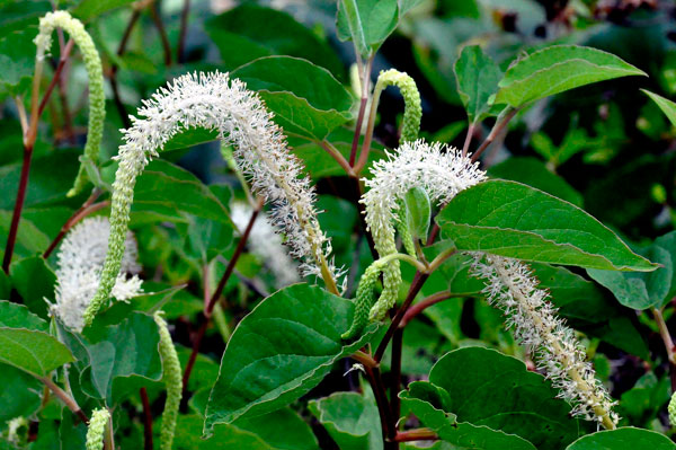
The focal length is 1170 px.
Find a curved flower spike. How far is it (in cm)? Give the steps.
Location: (249, 156)
Opposite edges: (123, 131), (328, 239)
Apparent span = sqrt((328 - 123)^2 + (239 - 131)^2) = 232 px
Actual span ≈ 9.1 cm
Distance = focal length * actual span / apparent span = 1170 * 9.1 / 232 = 45.9 cm
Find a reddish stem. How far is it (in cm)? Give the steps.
Location: (216, 297)
Opposite edges: (183, 396), (259, 200)
Apparent span = sqrt((259 - 183)^2 + (396 - 200)^2) = 210 px
Actual span ≈ 10.6 cm
Distance = focal length * actual span / apparent span = 1170 * 10.6 / 210 = 59.1 cm
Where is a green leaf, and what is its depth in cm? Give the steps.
Location: (534, 229)
Opposite edges: (446, 206), (654, 265)
Apparent span = sqrt((654 - 446)^2 + (265 - 206)^2) = 216 px
Actual span ≈ 8.1 cm
Distance = focal length * actual span / apparent span = 1170 * 8.1 / 216 = 43.9 cm
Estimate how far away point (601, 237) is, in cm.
43.6
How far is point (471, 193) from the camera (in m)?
0.440
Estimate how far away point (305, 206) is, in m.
0.463
